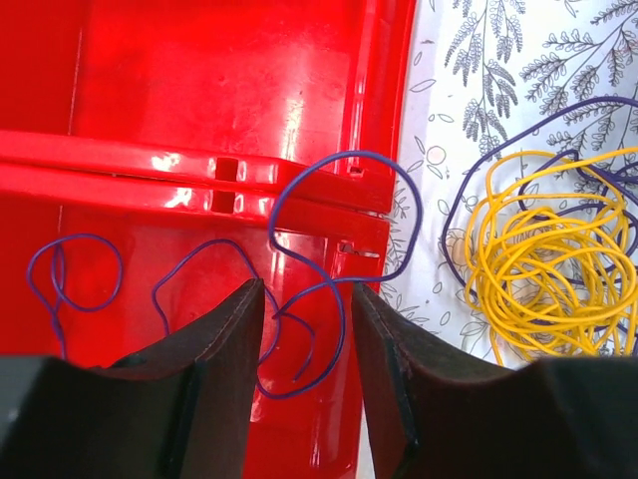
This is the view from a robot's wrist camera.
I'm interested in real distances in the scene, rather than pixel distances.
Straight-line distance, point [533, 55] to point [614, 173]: 0.068 meters.
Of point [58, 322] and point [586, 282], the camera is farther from point [58, 322].
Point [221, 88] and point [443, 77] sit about 0.110 meters from each other.
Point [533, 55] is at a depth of 0.186 meters.
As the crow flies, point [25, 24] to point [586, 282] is 0.263 meters.
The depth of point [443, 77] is 0.190 meters.
